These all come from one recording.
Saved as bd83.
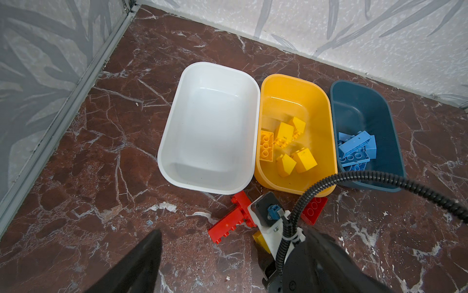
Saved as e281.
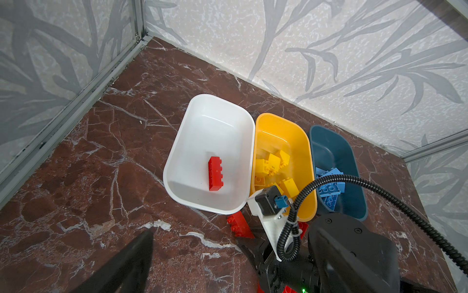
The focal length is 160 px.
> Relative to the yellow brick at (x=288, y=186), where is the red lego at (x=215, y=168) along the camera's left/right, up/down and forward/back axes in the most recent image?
17 centimetres to the left, then 5 centimetres up, then 5 centimetres back.
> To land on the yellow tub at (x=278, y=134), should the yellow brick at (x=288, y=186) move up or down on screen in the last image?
Up.
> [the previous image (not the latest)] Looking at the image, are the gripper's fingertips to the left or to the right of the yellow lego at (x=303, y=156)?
Left.
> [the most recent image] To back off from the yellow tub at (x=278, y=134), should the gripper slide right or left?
Left.
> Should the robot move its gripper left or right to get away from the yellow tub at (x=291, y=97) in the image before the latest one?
Left.
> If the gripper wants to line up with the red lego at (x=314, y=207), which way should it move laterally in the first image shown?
Right.
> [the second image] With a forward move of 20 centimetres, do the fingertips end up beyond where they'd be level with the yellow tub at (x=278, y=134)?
No.
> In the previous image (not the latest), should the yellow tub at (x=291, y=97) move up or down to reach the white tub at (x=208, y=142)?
Down.
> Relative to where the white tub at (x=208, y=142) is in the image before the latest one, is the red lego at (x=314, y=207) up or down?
Down.
